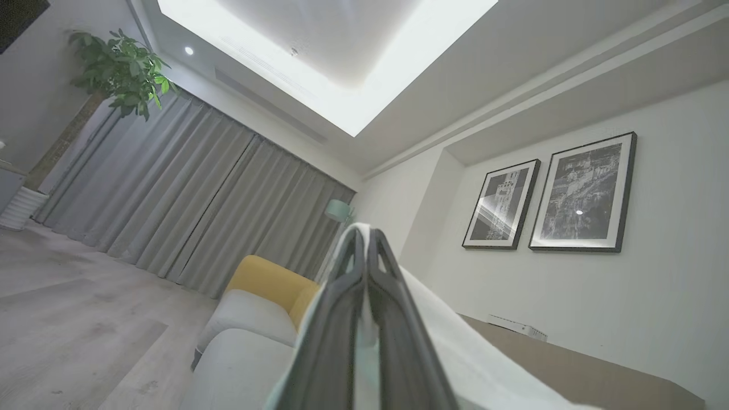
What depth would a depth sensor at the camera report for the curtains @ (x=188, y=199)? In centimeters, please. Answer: Approx. 324 centimetres
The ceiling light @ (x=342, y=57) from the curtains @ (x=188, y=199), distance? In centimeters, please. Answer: Approx. 237 centimetres
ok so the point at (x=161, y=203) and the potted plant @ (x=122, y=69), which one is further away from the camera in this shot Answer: The point at (x=161, y=203)
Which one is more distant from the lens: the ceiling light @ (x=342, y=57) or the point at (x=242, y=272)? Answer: The point at (x=242, y=272)
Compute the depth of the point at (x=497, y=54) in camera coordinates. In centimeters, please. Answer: Approx. 172 centimetres
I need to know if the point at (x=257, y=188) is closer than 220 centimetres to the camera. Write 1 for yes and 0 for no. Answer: 0
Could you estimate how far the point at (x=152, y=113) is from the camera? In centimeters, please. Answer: Approx. 315 centimetres
